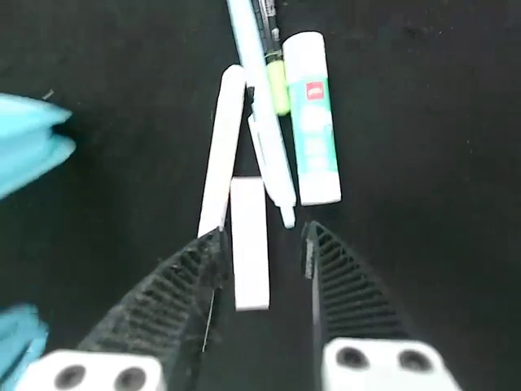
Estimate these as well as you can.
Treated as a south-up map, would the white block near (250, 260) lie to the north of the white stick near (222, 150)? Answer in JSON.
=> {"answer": "yes"}
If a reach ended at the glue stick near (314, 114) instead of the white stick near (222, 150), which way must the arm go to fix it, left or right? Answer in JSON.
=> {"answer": "left"}
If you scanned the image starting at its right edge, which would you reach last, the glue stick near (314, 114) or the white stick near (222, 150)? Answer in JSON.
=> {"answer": "the white stick"}
